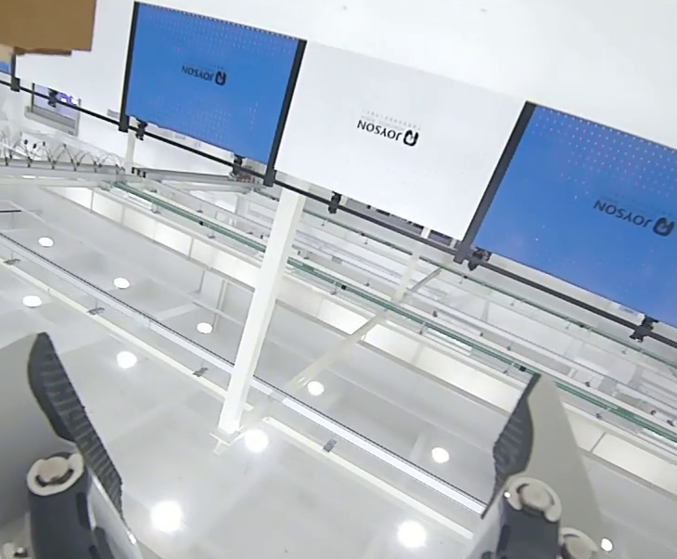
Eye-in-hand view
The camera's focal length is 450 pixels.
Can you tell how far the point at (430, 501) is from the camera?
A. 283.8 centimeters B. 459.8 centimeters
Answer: B. 459.8 centimeters
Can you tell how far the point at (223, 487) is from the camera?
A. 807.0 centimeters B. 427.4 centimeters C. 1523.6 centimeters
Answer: B. 427.4 centimeters
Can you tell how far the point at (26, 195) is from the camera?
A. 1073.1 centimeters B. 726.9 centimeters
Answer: B. 726.9 centimeters
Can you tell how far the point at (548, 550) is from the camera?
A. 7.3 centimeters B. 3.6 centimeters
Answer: A. 7.3 centimeters
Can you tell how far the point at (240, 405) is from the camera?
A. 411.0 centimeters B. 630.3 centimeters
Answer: A. 411.0 centimeters
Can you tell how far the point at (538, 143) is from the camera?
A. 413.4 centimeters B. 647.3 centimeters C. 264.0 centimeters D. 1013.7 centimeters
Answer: C. 264.0 centimeters
